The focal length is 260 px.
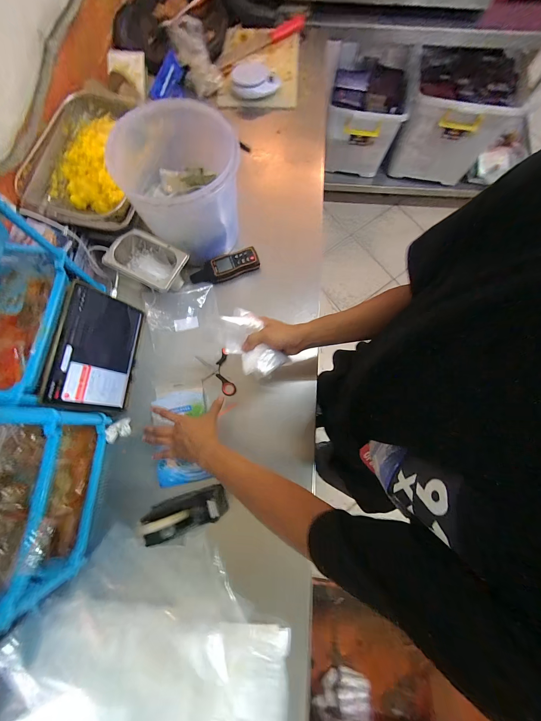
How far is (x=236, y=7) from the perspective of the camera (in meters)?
0.92

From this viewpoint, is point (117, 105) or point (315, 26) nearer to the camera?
point (117, 105)

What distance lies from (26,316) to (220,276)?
41.2 cm

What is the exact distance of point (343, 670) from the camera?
3.494 feet

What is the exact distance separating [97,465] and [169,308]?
393 millimetres

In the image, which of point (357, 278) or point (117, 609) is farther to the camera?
point (357, 278)

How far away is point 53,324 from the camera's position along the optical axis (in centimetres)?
49.7

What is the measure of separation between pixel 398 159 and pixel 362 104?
1.111 ft

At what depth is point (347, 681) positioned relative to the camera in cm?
103.4

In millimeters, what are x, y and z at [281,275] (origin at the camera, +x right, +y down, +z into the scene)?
(59, -475, 1478)

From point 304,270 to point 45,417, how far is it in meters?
1.38

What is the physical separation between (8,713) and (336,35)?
6.362ft

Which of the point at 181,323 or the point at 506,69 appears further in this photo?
the point at 506,69

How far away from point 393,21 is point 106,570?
1.91 meters

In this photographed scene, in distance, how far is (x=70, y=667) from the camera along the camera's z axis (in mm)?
445

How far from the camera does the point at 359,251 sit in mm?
1641

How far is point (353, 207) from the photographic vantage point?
5.656ft

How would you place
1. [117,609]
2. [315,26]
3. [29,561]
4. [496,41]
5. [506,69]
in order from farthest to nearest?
1. [506,69]
2. [496,41]
3. [315,26]
4. [117,609]
5. [29,561]

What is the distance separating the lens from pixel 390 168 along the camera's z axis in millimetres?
1527

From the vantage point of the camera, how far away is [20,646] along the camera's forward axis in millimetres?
441

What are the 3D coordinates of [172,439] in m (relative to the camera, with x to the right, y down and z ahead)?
(-0.184, 0.149, 0.496)

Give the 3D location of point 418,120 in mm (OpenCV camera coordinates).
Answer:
(726, -1181, 1312)

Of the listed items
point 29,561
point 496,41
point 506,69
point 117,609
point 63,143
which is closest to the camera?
point 29,561
